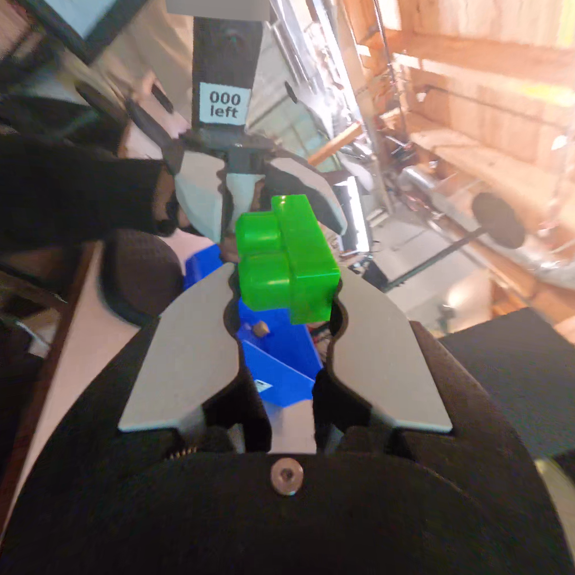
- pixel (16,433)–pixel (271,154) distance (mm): 306
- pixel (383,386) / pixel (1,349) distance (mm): 360
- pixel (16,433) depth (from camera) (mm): 225
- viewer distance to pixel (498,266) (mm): 4555
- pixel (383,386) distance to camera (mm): 71
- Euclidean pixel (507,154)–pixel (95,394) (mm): 4779
